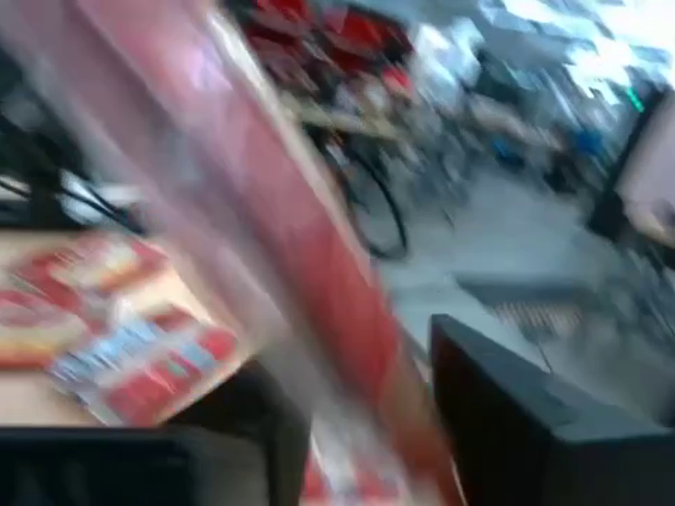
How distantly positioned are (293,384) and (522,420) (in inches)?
1.38

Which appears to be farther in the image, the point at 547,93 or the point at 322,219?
the point at 547,93

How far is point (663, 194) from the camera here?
298.5cm

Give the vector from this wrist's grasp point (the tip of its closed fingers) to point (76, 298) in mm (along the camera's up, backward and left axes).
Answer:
(-29, -366, 286)

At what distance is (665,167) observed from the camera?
9.712ft

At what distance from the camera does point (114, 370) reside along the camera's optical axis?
1.290 feet

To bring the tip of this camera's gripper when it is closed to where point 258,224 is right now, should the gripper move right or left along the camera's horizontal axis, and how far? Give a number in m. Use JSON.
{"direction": "left", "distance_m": 0.021}

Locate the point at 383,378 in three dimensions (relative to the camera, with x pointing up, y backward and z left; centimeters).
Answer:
(-2.3, -8.4, -0.8)

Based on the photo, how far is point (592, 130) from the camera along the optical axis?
424.8 cm

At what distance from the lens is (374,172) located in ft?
12.187

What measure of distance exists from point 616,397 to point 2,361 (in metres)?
2.612

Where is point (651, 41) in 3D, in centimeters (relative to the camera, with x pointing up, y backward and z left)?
(180.1, -391.2, -267.1)

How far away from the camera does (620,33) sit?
399.9cm

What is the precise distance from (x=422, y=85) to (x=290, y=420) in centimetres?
420.1

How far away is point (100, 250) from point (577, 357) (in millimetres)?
2624

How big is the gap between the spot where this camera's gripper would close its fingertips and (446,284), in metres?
2.962

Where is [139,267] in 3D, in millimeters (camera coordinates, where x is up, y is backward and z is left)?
(-19, -569, 251)

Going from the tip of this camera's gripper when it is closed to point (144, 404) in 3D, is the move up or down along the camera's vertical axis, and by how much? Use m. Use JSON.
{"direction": "down", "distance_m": 0.106}

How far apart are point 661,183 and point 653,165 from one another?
0.431ft

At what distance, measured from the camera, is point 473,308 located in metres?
2.753

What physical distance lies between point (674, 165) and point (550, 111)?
1.624m

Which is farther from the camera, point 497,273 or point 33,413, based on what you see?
point 497,273

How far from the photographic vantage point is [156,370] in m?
0.408

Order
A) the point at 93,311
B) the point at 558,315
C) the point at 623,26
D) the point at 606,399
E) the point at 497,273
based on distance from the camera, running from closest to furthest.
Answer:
the point at 93,311 → the point at 606,399 → the point at 558,315 → the point at 497,273 → the point at 623,26

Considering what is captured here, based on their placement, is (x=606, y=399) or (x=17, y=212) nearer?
(x=17, y=212)

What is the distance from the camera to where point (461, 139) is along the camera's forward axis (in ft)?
13.871

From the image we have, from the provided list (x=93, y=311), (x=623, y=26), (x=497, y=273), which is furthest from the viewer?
(x=623, y=26)
